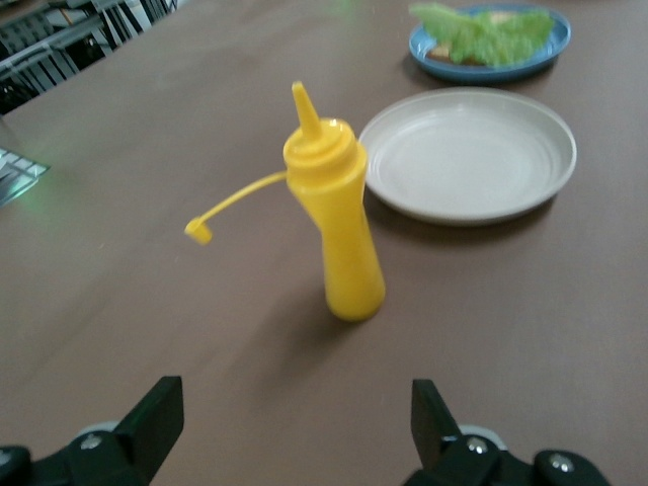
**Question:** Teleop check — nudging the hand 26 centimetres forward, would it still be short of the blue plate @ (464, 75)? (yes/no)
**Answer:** yes

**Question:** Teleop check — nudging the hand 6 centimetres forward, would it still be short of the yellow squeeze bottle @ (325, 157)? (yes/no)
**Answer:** no

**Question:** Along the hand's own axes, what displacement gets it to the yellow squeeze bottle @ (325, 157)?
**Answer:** right 1.1 centimetres, then up 9.8 centimetres, then forward 3.7 centimetres

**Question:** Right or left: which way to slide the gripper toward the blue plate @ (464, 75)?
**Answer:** right

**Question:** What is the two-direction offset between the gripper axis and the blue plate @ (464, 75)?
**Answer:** right 17.9 centimetres, then up 22.7 centimetres

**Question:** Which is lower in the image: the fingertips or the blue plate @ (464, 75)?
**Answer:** the fingertips

